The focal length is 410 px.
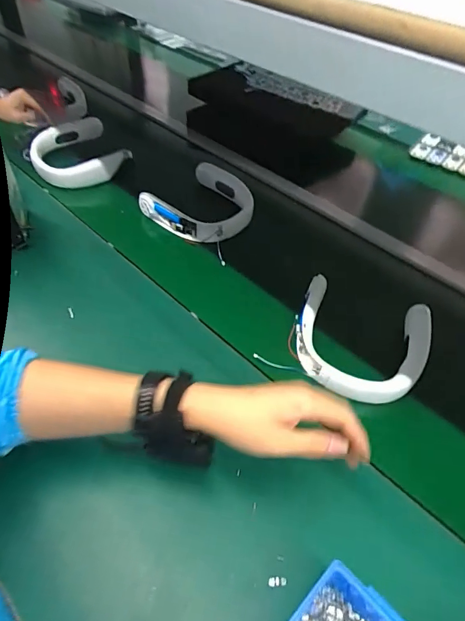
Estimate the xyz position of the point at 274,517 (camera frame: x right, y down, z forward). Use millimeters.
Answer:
(50, 243, 482)

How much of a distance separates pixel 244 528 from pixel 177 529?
0.08 meters

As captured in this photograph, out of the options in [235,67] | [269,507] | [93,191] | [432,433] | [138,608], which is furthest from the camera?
[235,67]

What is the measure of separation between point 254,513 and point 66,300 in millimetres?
456

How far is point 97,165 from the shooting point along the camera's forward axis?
91.0 cm

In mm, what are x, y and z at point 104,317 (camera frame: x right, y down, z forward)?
(-213, 12, 676)

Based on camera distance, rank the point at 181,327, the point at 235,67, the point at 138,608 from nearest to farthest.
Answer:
the point at 138,608, the point at 181,327, the point at 235,67

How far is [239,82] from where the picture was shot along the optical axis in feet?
3.90

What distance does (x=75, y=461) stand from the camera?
51.7cm

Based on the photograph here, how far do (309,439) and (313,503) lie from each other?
0.14 m

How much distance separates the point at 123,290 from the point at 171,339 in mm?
138

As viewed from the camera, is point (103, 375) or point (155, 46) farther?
point (155, 46)

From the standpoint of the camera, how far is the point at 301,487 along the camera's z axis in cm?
50.4

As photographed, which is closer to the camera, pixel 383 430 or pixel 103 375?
pixel 103 375

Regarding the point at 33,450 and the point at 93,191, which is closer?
the point at 33,450

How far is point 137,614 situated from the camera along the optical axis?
0.42m

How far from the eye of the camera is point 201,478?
514 millimetres

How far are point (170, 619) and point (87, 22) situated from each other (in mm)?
2309

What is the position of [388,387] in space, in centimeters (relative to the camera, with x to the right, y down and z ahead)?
(21.9, 10.9, 57.4)

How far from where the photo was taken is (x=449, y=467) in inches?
22.08

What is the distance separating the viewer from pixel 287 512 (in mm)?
485

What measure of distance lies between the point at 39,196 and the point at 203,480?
0.69m

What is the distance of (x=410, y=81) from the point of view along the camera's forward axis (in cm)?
26.8
